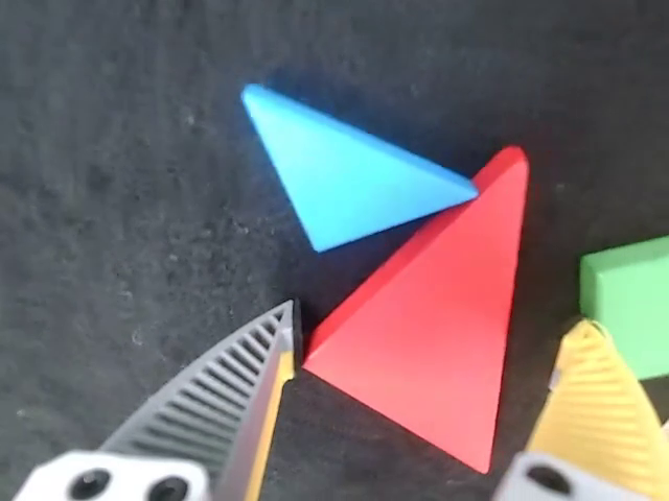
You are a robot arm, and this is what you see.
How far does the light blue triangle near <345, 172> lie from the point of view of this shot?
About 8.6 cm.

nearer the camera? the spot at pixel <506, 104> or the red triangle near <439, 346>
The spot at pixel <506, 104>.

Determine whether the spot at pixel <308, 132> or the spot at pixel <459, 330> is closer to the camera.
The spot at pixel <308, 132>.

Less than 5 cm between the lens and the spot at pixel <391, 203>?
No.

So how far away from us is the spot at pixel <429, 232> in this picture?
About 9.8 cm.

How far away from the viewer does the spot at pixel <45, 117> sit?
About 8.7 cm.

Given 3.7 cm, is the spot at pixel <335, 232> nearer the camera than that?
No.

